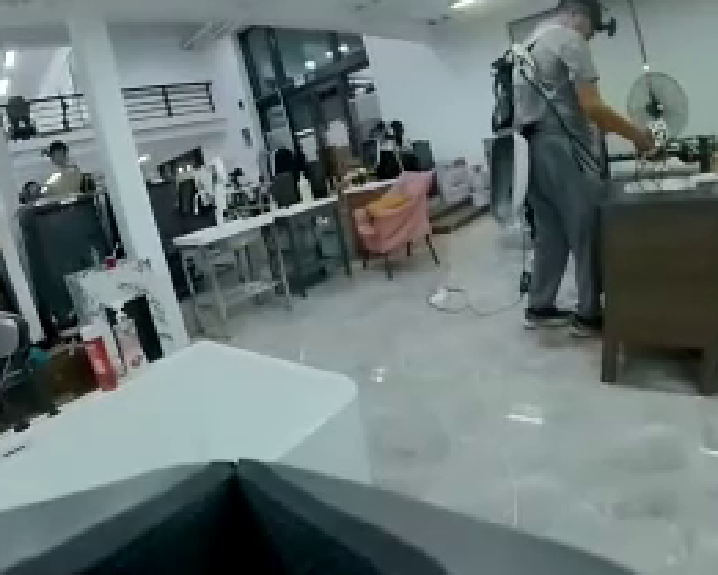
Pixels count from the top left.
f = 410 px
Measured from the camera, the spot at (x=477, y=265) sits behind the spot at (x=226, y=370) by 2.54 m.
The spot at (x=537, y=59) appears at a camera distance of 1.76 m.
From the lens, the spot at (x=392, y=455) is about 1.58 m away.
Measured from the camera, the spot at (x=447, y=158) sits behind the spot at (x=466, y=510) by 4.37 m.
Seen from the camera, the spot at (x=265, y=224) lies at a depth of 3.30 m.
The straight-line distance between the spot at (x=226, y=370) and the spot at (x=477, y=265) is 2.93 m.
